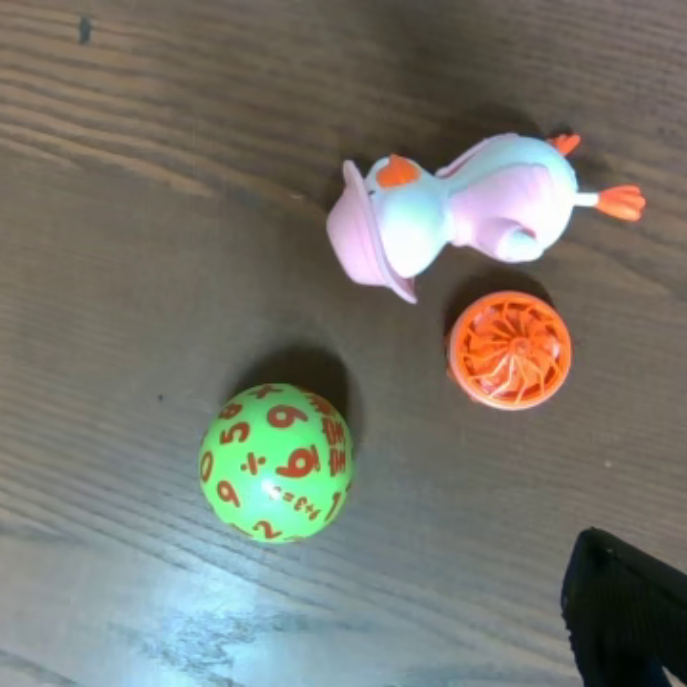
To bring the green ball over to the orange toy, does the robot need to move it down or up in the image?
up
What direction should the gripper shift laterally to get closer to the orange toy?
right
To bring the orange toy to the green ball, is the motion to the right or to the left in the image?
left
